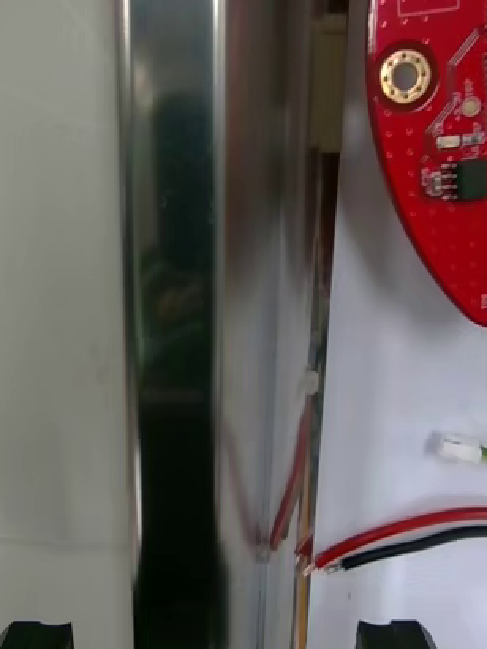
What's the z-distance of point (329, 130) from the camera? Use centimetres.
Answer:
That's 8.9 cm.
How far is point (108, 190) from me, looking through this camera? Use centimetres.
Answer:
I'd estimate 9.7 cm.
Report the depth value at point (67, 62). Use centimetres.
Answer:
That's 9.2 cm.
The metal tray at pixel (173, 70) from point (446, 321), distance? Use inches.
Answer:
About 2.3 in apart.
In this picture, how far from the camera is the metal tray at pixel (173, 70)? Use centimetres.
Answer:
Maybe 6.1 cm.
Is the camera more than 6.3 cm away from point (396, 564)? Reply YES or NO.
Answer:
YES
